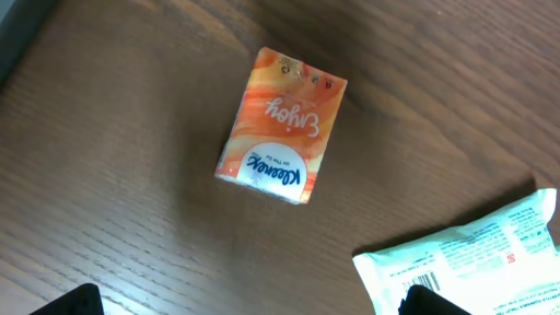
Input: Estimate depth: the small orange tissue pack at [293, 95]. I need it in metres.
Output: 0.193 m
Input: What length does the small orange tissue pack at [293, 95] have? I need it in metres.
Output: 0.074 m
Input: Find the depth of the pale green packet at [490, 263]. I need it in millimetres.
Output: 208 mm
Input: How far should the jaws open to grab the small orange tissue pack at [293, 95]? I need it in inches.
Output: 2.0 in
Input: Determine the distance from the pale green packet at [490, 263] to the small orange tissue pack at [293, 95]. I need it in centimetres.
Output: 15.2 cm
